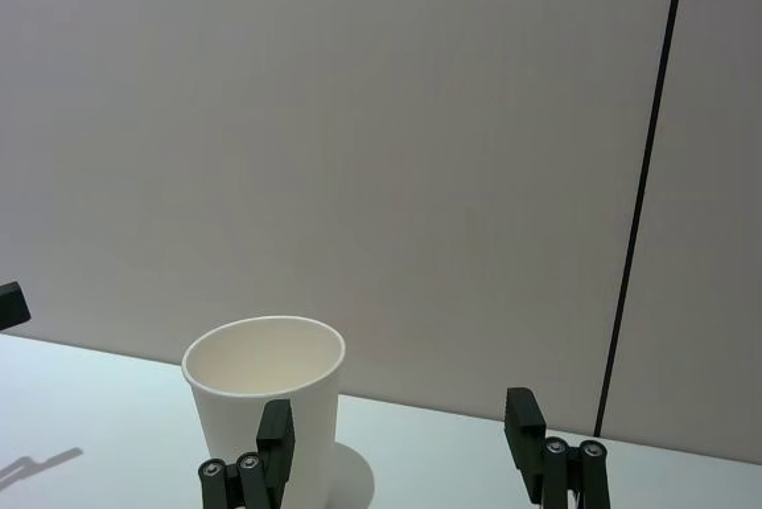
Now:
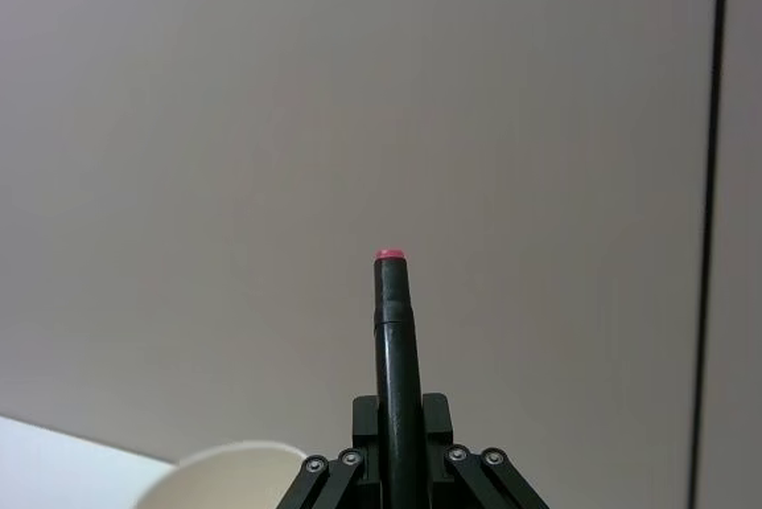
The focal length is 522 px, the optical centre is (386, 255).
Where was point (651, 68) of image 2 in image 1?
[624, 10]
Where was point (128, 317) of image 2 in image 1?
[97, 212]
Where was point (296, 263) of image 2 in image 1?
[291, 161]
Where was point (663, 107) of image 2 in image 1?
[628, 43]
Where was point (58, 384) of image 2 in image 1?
[4, 282]
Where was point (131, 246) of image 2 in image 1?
[105, 139]
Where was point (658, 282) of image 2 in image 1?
[607, 183]
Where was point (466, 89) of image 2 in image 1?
[470, 11]
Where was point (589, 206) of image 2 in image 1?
[562, 120]
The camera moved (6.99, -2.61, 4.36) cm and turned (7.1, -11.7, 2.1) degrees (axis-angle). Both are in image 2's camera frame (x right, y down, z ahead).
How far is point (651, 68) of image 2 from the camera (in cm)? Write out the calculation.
Same point in image 1: (624, 10)
Lens distortion: small
Without the rotation = (624, 10) rotated by (-7.1, 11.7, -2.1) degrees = (741, 50)
Parallax in x = 741 - 651 = 90 px
Pixels from centre = 741 - 386 = 355 px
Depth = (focal length * move right - pixels from centre * move ahead) / parallax = (522 * 6.99 - 355 * 4.36) / 90 = (3648.78 - 1547.8) / 90 = 2100.98 / 90 = 23.3 cm
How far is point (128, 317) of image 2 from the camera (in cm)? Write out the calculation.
Same point in image 1: (97, 212)
Lens distortion: small
Without the rotation = (97, 212) rotated by (-7.1, 11.7, -2.1) degrees = (224, 286)
Parallax in x = 224 - 128 = 96 px
Pixels from centre = 224 - 386 = -162 px
Depth = (focal length * move right - pixels from centre * move ahead) / parallax = (522 * 6.99 - (-162) * 4.36) / 96 = (3648.78 - (-706.32)) / 96 = 4355.1 / 96 = 45.4 cm
